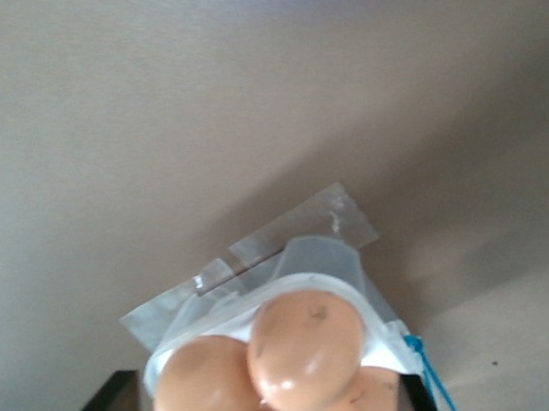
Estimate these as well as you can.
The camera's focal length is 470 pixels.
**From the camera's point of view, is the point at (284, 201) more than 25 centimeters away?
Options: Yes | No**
No

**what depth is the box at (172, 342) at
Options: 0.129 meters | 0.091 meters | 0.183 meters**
0.183 meters

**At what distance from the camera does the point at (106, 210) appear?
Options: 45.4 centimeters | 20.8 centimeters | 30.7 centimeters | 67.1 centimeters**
20.8 centimeters

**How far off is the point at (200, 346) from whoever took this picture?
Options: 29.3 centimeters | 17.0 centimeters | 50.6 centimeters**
17.0 centimeters

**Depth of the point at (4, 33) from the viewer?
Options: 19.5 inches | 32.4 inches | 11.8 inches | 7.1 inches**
7.1 inches

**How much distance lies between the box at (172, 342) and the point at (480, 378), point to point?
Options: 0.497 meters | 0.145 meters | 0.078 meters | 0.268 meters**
0.145 meters

